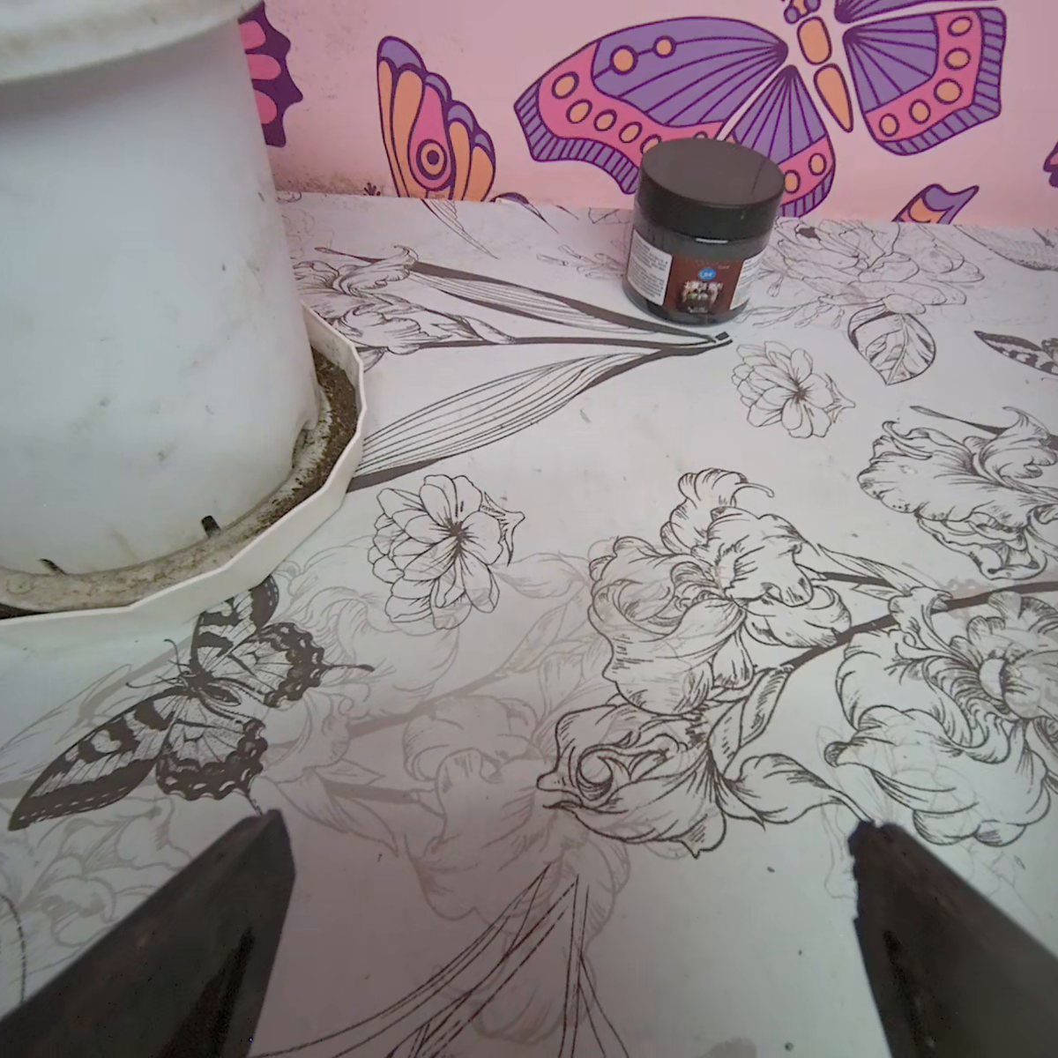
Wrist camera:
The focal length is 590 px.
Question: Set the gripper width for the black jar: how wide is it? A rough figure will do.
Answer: 6 cm

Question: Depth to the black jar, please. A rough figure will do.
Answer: 26 cm

